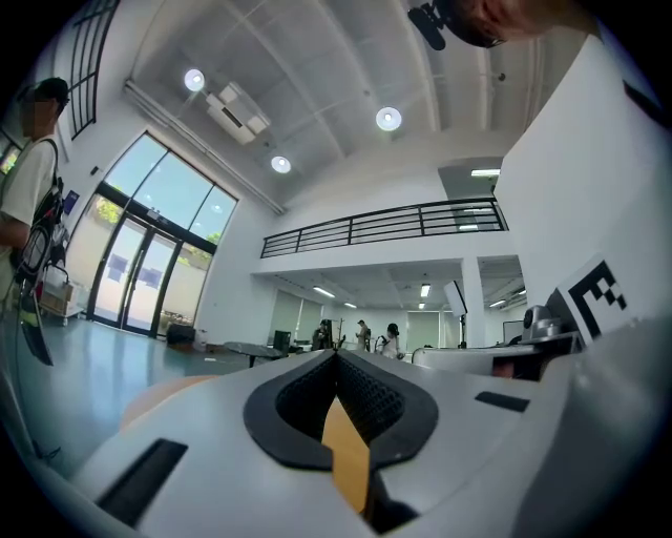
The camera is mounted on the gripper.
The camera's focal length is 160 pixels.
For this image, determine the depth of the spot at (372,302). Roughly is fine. 588 cm.
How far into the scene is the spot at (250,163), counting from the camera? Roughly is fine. Roughly 387 cm.
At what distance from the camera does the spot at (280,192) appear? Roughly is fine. Roughly 501 cm.
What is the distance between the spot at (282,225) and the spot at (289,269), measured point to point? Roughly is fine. Straight line: 187 cm.
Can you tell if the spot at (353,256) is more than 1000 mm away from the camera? yes
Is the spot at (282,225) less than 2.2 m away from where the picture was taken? no
